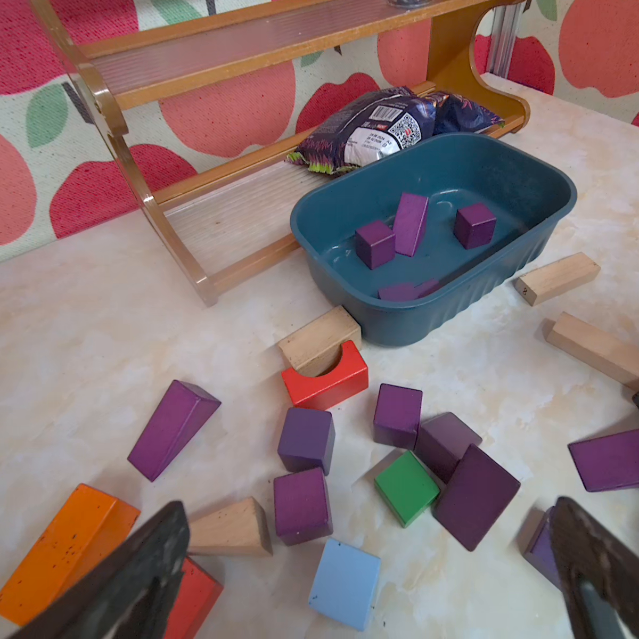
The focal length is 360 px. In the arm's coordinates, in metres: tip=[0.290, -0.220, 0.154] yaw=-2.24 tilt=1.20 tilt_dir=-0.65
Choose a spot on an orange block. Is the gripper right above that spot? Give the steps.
Orange block: at (68, 545)
Where the gripper would land: (372, 579)
Error right in the image ≈ -0.165 m
Error up in the image ≈ 0.015 m
Image right, in the arm's axes = (cos(yaw), sin(yaw)) = (cos(-2.24), sin(-2.24)) = (-0.620, -0.784)
Image up, in the arm's axes = (-sin(yaw), cos(yaw)) = (0.784, -0.620)
Move = error right × image right + error up × image up = -0.165 × (-0.620, -0.784) + 0.015 × (0.784, -0.620) = (0.114, 0.120) m
Target = tip + move = (0.290, -0.220) + (0.114, 0.120) = (0.404, -0.100) m
Distance to move = √(0.114² + 0.120²) = 0.166 m
Lined up (within 0.02 m)? 0.166 ≥ 0.02, so no
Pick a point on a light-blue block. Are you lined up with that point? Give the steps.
Light-blue block: at (344, 574)
Where the gripper would land: (372, 579)
Error right in the image ≈ -0.015 m
Error up in the image ≈ 0.002 m
Image right, in the arm's axes = (cos(yaw), sin(yaw)) = (cos(-2.24), sin(-2.24)) = (-0.620, -0.784)
Image up, in the arm's axes = (-sin(yaw), cos(yaw)) = (0.784, -0.620)
Move = error right × image right + error up × image up = -0.015 × (-0.620, -0.784) + 0.002 × (0.784, -0.620) = (0.011, 0.011) m
Target = tip + move = (0.290, -0.220) + (0.011, 0.011) = (0.301, -0.209) m
Distance to move = √(0.011² + 0.011²) = 0.016 m
Lined up (within 0.02 m)? 0.016 < 0.02, so yes
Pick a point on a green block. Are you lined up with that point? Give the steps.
Green block: at (407, 488)
Where the gripper would land: (372, 579)
Error right in the image ≈ 0.022 m
Error up in the image ≈ 0.045 m
Image right, in the arm's axes = (cos(yaw), sin(yaw)) = (cos(-2.24), sin(-2.24)) = (-0.620, -0.784)
Image up, in the arm's axes = (-sin(yaw), cos(yaw)) = (0.784, -0.620)
Move = error right × image right + error up × image up = 0.022 × (-0.620, -0.784) + 0.045 × (0.784, -0.620) = (0.022, -0.045) m
Target = tip + move = (0.290, -0.220) + (0.022, -0.045) = (0.312, -0.265) m
Distance to move = √(0.022² + (-0.045)²) = 0.050 m
Lined up (within 0.02 m)? 0.050 ≥ 0.02, so no
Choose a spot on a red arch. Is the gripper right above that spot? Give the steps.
Red arch: at (323, 382)
Where the gripper would land: (372, 579)
Error right in the image ≈ -0.034 m
Error up in the image ≈ 0.107 m
Image right, in the arm's axes = (cos(yaw), sin(yaw)) = (cos(-2.24), sin(-2.24)) = (-0.620, -0.784)
Image up, in the arm's axes = (-sin(yaw), cos(yaw)) = (0.784, -0.620)
Move = error right × image right + error up × image up = -0.034 × (-0.620, -0.784) + 0.107 × (0.784, -0.620) = (0.105, -0.040) m
Target = tip + move = (0.290, -0.220) + (0.105, -0.040) = (0.395, -0.260) m
Distance to move = √(0.105² + (-0.040)²) = 0.112 m
Lined up (within 0.02 m)? 0.112 ≥ 0.02, so no
